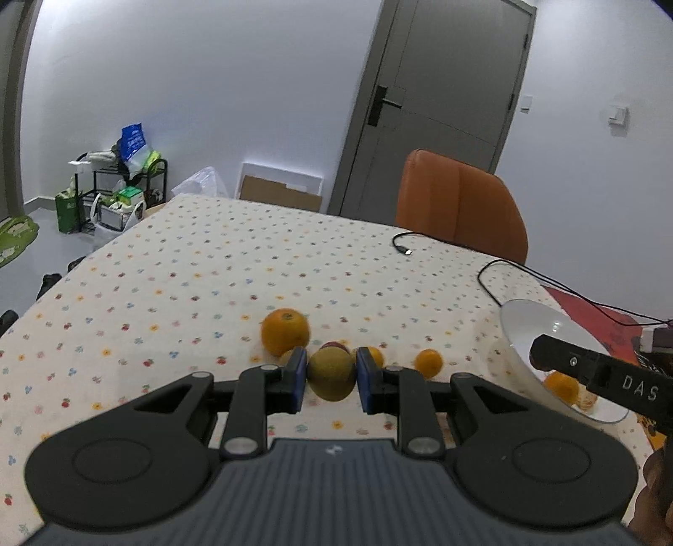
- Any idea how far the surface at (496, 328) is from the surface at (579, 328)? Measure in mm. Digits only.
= 141
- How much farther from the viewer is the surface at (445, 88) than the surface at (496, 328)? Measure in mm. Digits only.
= 1053
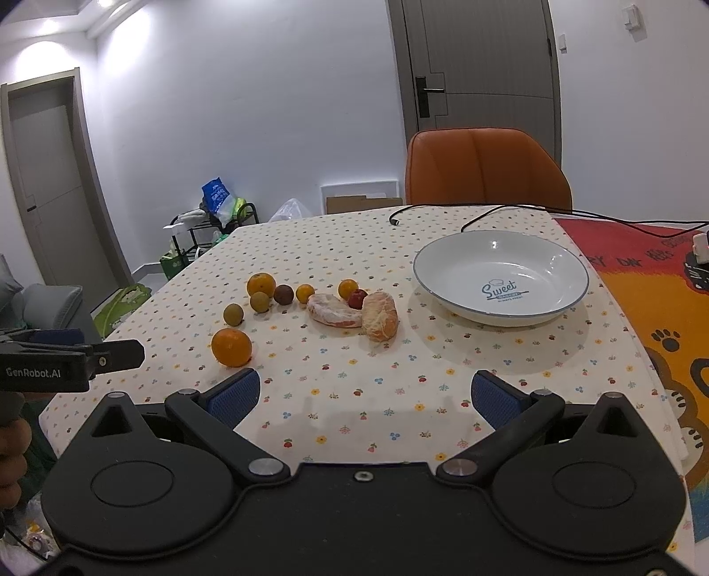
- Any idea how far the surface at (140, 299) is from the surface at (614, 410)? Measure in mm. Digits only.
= 2737
